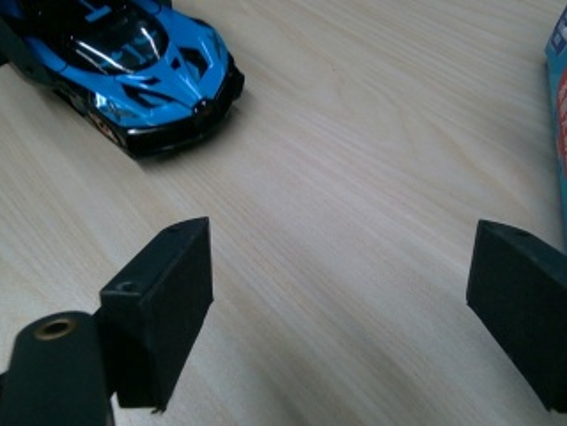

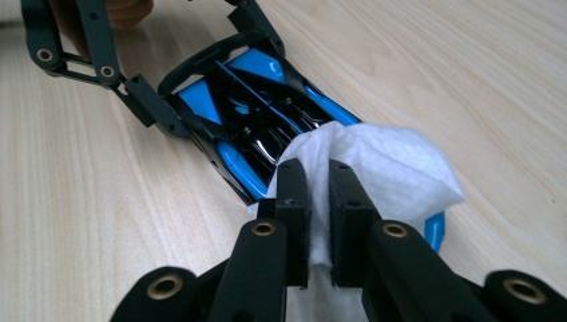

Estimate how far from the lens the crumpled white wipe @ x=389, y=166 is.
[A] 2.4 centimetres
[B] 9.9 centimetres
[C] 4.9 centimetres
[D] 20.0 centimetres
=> B
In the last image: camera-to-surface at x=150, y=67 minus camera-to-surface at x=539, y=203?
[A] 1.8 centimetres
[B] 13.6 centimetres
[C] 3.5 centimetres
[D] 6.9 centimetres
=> D
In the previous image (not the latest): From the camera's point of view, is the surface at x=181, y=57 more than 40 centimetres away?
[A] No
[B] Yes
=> A
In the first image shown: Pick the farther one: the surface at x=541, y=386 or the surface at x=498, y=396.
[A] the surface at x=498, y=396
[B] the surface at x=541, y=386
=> A
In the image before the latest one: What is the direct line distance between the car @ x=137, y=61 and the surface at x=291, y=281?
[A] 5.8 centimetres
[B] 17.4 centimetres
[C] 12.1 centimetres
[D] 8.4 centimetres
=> C
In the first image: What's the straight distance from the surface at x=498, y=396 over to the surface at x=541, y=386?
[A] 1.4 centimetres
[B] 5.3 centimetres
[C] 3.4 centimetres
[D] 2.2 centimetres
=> B
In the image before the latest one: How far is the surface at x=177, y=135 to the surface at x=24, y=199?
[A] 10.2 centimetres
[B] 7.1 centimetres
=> B
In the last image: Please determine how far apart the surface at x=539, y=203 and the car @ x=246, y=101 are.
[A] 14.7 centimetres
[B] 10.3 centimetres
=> A
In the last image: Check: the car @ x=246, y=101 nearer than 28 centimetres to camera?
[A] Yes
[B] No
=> A
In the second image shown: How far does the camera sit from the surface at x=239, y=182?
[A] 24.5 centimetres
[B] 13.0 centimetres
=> B
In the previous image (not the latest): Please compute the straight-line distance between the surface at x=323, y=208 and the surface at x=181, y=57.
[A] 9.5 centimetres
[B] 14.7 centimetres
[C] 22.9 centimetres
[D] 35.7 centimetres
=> A
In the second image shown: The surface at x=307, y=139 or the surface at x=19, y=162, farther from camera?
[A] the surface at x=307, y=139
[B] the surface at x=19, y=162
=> B
